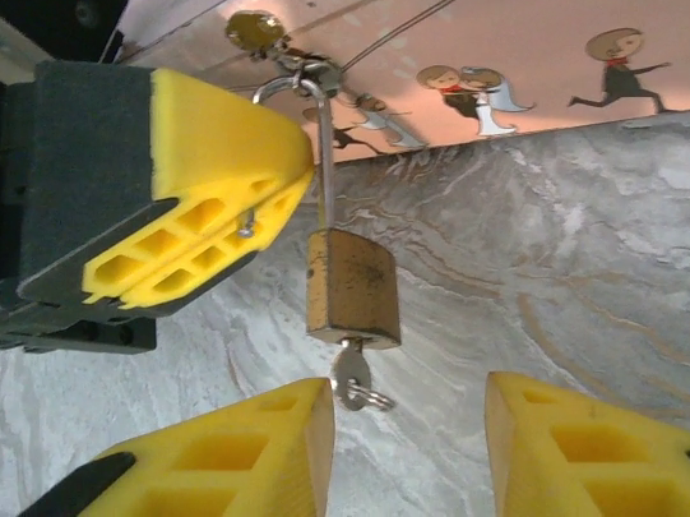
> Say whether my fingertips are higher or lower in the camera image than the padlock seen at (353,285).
The fingertips are lower in the camera image.
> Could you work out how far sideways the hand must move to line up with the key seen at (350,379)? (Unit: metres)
0.014m left, more or less.
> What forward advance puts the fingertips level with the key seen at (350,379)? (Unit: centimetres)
It's 1.9cm.
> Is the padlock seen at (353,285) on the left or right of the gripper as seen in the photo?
Easy: left.
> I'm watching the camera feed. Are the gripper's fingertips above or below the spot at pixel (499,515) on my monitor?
In the frame, the gripper's fingertips are above the spot at pixel (499,515).
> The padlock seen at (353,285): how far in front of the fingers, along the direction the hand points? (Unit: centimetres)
3.2cm more.
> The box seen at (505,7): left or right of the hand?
I'm going with right.
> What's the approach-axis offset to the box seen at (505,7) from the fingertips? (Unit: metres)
Estimated 0.052m.
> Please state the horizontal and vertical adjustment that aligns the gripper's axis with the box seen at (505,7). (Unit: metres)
The gripper should go 0.022m right and 0.066m up.
